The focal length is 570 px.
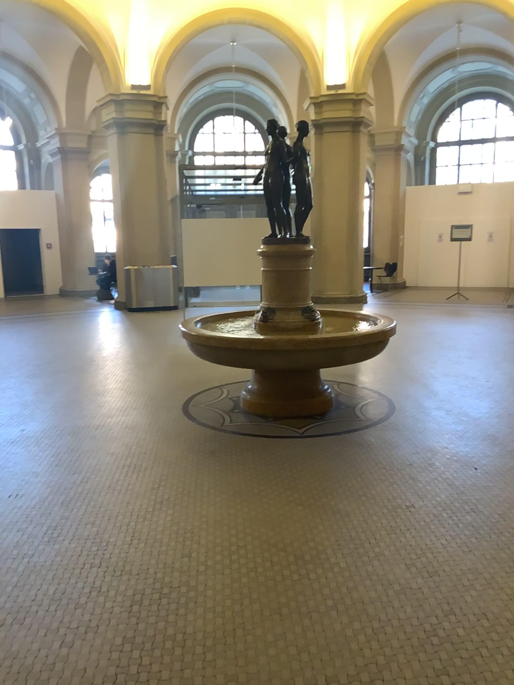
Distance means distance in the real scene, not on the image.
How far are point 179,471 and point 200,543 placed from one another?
3.14 ft

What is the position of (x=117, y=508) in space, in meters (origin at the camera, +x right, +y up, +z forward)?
(-0.80, -1.00, 3.28)

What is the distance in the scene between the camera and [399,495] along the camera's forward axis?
339 cm

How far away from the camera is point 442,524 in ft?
9.94

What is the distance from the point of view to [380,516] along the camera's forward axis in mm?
3135

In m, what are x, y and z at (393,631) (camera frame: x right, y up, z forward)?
(0.54, -1.16, 2.23)

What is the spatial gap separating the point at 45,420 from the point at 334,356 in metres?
2.50

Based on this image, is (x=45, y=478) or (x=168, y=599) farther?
(x=45, y=478)

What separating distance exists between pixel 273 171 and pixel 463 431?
266 cm

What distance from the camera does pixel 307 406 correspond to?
498 cm

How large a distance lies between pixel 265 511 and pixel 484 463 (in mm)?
1595

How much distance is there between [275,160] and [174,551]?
3382mm

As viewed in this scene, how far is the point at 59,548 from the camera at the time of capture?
2.86m

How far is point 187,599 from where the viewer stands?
2.44m

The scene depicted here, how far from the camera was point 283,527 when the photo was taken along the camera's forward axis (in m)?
3.05

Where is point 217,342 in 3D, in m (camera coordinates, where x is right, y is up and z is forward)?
(-0.31, -0.06, 4.57)

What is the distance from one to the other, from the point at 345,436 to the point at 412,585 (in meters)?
1.96

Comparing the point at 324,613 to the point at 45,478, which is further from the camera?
the point at 45,478

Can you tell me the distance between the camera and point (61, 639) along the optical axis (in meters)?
2.21

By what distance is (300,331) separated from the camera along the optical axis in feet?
15.2
